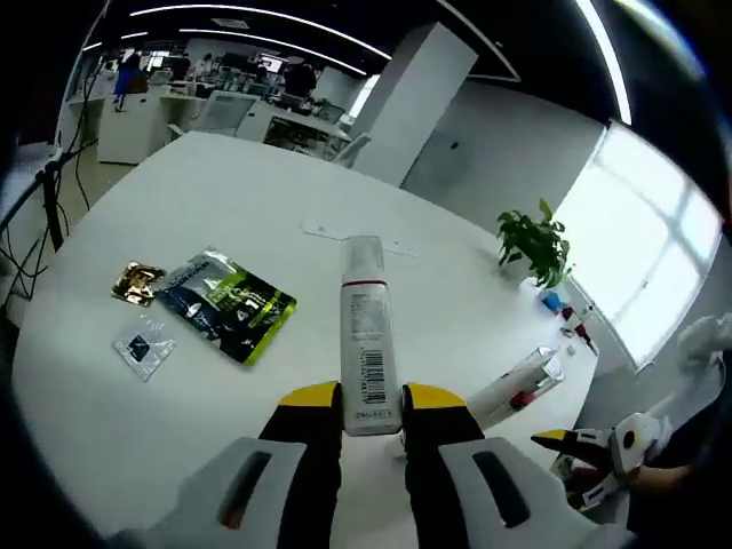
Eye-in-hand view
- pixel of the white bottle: (366, 333)
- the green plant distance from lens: 0.772 meters
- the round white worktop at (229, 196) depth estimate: 0.424 meters
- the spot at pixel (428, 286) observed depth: 0.518 meters
